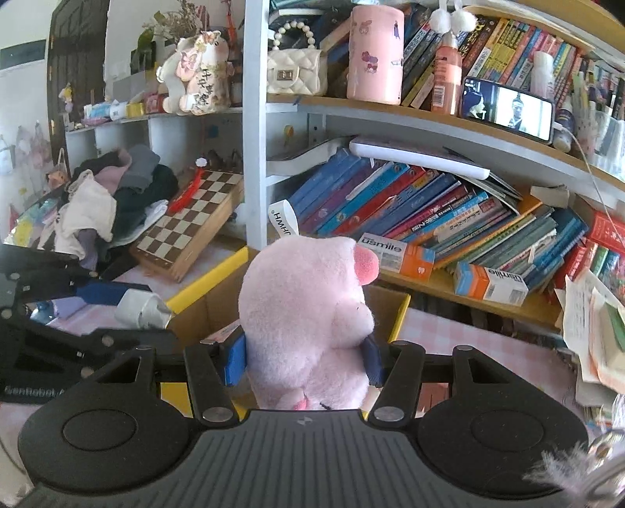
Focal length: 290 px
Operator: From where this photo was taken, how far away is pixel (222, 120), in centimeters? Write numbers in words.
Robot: Eighty-five centimetres.
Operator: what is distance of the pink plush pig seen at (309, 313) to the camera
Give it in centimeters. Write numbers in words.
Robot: Eleven centimetres.
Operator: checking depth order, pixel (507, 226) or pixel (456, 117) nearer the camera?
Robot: Pixel (456, 117).
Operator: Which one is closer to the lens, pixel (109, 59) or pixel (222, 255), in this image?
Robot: Pixel (222, 255).
